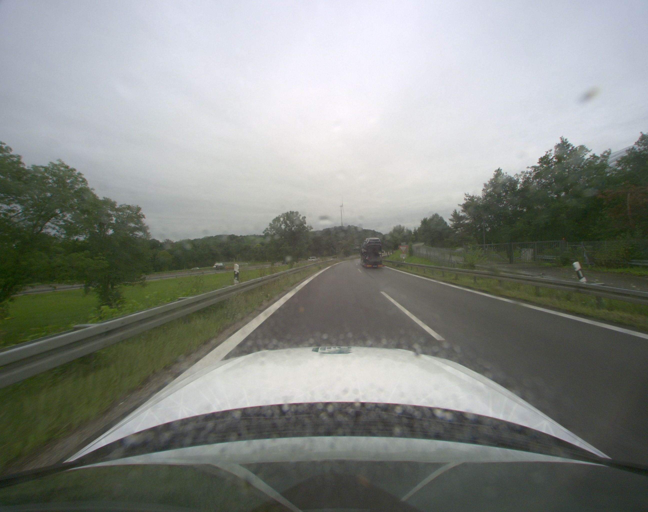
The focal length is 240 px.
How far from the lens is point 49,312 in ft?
109

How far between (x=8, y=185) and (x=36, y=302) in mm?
39837

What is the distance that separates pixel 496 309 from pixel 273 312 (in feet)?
20.6

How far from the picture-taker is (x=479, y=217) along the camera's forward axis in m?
38.3

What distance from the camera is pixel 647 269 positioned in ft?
46.1

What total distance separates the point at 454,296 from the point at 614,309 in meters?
3.93

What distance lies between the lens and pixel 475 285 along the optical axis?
11923 mm

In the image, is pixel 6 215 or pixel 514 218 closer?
pixel 6 215

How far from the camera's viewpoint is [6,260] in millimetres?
18468

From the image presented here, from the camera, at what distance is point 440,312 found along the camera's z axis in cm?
666

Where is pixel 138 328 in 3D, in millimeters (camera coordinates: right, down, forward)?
(-2736, 1054, 3490)

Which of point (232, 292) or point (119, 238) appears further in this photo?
point (119, 238)

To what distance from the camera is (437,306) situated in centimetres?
728

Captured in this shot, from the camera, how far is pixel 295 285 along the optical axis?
42.9 feet

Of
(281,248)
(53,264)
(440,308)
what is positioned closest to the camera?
(440,308)

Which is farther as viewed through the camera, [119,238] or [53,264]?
[119,238]

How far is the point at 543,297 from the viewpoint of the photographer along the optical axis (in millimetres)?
8330

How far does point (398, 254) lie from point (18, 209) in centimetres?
3652

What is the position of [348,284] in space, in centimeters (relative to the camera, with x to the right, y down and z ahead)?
(111, 162, 1330)

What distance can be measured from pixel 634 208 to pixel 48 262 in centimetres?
4182

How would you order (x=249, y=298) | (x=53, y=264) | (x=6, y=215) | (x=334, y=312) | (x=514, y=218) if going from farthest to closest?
(x=514, y=218), (x=53, y=264), (x=6, y=215), (x=249, y=298), (x=334, y=312)

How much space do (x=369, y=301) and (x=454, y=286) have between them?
6.24 meters

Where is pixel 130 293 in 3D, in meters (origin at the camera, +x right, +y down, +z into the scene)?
(-37.69, 7.39, 46.25)
